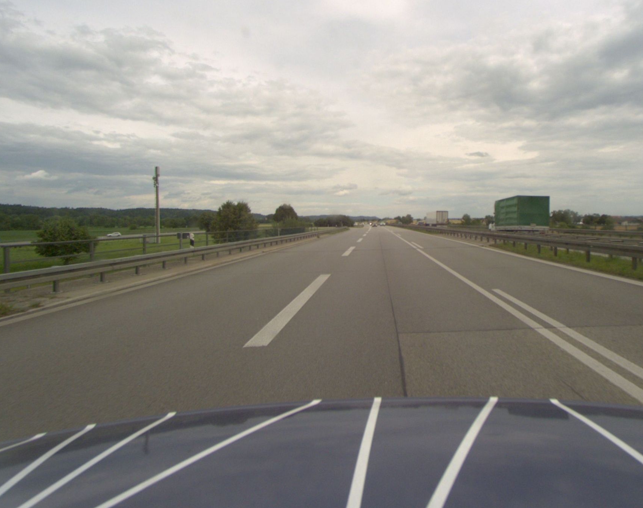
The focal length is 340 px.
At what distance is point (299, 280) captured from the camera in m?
10.4

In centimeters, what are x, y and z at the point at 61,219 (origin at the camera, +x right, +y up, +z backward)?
(-4683, 685, -7219)

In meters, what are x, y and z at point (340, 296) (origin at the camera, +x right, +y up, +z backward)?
(0.51, -0.95, -7.91)

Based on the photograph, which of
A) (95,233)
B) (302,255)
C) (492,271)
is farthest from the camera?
(95,233)

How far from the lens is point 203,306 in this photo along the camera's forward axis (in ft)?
25.7

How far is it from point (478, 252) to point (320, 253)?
8.26 m

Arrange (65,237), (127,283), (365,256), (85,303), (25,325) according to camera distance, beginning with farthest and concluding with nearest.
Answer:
(65,237)
(365,256)
(127,283)
(85,303)
(25,325)

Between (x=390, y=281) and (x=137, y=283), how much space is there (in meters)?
7.37

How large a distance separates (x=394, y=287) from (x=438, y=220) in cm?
6866

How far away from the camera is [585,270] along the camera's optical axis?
8.84m

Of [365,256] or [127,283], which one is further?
[365,256]

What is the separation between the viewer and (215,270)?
13855 mm

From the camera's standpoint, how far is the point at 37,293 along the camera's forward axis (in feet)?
32.2

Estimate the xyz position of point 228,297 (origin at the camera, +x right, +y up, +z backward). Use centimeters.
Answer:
(-205, -98, -858)

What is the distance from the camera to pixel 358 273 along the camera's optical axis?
11.2 meters

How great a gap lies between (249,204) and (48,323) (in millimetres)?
61564

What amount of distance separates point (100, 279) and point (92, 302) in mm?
3046

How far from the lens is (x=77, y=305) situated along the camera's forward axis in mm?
8601

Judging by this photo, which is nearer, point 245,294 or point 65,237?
point 245,294

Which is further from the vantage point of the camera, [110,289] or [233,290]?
[110,289]

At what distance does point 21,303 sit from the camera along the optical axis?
875 centimetres

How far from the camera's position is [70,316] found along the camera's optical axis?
7.80 metres

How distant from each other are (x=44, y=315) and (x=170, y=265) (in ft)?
23.3
